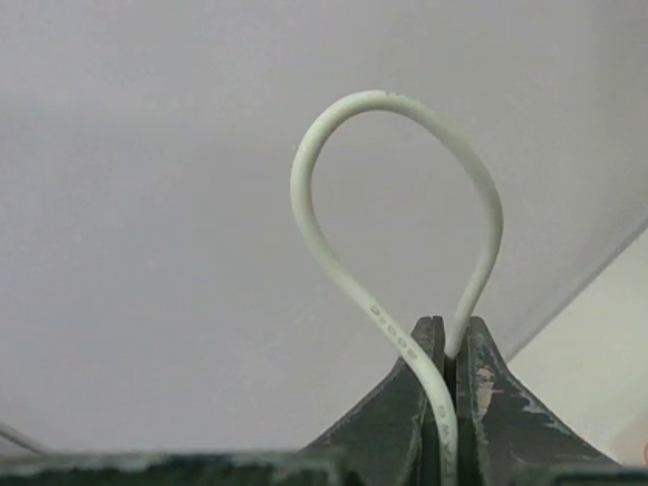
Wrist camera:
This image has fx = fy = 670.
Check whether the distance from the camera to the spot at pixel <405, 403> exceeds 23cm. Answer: No
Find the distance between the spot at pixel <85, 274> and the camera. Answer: 69.9cm
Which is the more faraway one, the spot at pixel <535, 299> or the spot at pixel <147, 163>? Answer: The spot at pixel <535, 299>
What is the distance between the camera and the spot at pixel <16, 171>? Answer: 65.5cm
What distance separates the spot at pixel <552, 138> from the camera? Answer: 76.3cm
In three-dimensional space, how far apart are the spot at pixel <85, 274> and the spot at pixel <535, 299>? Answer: 51.7cm
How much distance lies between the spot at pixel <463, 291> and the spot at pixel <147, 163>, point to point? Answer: 37.8cm
